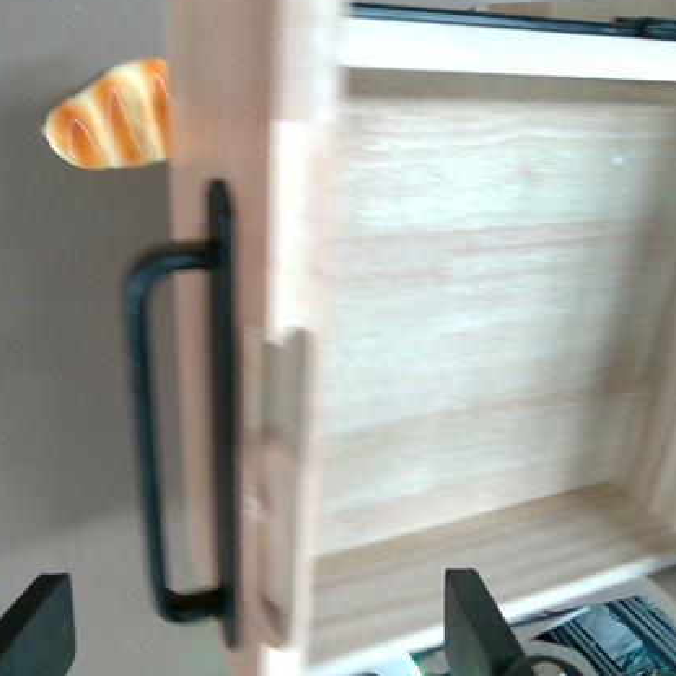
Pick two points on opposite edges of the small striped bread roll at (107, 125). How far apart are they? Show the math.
True size ~ 5.8 cm
Edge pixels: (103, 73), (111, 169)
Size in the image = sqrt((111 - 103)**2 + (169 - 73)**2) = 96 px
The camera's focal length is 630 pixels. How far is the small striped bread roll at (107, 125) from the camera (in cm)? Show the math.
Distance from the camera = focal length * true size / size in the image = 630 * 5.8 / 96 = 38.1 cm
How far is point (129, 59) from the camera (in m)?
0.417
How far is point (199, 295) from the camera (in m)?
0.226
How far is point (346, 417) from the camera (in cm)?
34.0
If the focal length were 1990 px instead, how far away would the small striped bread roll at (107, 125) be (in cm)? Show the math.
Distance from the camera = focal length * true size / size in the image = 1990 * 5.8 / 96 = 120.2 cm
